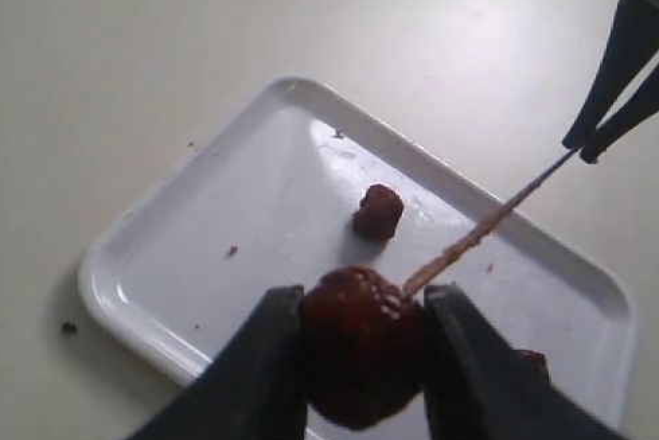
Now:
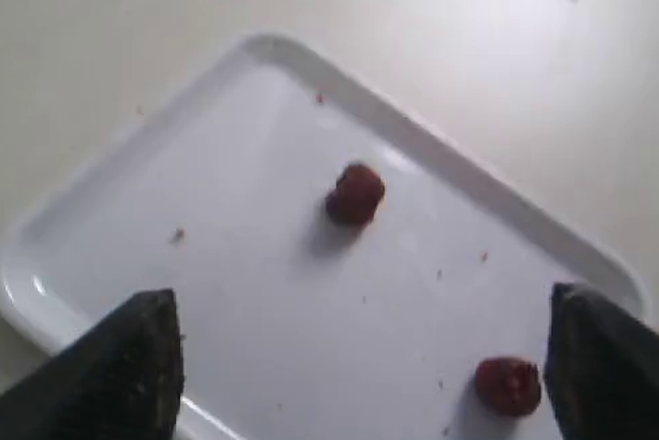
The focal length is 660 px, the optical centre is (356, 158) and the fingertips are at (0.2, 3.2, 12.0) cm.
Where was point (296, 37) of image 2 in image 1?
[317, 79]
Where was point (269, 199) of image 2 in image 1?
[305, 219]
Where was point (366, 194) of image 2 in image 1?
[388, 213]
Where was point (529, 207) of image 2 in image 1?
[528, 225]
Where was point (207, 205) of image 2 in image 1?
[254, 225]
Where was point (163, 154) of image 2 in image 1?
[213, 182]
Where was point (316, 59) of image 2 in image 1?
[334, 99]
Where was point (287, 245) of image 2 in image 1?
[323, 258]
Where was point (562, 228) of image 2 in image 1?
[554, 243]
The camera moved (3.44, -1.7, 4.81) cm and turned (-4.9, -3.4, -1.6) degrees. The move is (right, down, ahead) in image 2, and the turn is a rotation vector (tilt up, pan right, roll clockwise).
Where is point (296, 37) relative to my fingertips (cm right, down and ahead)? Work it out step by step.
Same point in image 1: (317, 79)
Lens distortion: small
With the camera's turn undone = (317, 79) rotated by (4.9, 3.4, 1.6) degrees = (359, 21)
Shift in x = 359 − 296 = 63 px
Pixels from centre = 359 − 356 = 3 px
Depth = (focal length × move right − pixels from centre × move ahead) / shift = (660 × 3.44 − 3 × 4.81) / 63 = (2270.4 − 14.43) / 63 = 2255.97 / 63 = 35.8 cm
Right of the camera = (x − centre x) × depth / focal length = (296 − 356) × 35.8 / 660 = -3.3 cm
Down from the camera = (y − centre y) × depth / focal length = (37 − 158) × 35.8 / 660 = -6.6 cm
Offset = (right, down, depth) − fingertips = (-3.3, -6.6, 35.8) − (0.2, 3.2, 12.0) = (-3.5, -9.8, 23.8) cm
Between the fingers? no
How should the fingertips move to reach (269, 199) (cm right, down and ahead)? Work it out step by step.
Same point in image 1: (305, 219)
Lens distortion: small
With the camera's turn undone = (305, 219) rotated by (4.9, 3.4, 1.6) degrees = (344, 161)
Shift in x = 344 − 269 = 75 px
Pixels from centre = 344 − 356 = -12 px
Depth = (focal length × move right − pixels from centre × move ahead) / shift = (660 × 3.44 − (-12) × 4.81) / 75 = (2270.4 − (-57.72)) / 75 = 2328.12 / 75 = 31.0 cm
Right of the camera = (x − centre x) × depth / focal length = (269 − 356) × 31.0 / 660 = -4.1 cm
Down from the camera = (y − centre y) × depth / focal length = (199 − 158) × 31.0 / 660 = 1.9 cm
Offset = (right, down, depth) − fingertips = (-4.1, 1.9, 31.0) − (0.2, 3.2, 12.0) = (-4.3, -1.3, 19.0) cm
Between the fingers? no
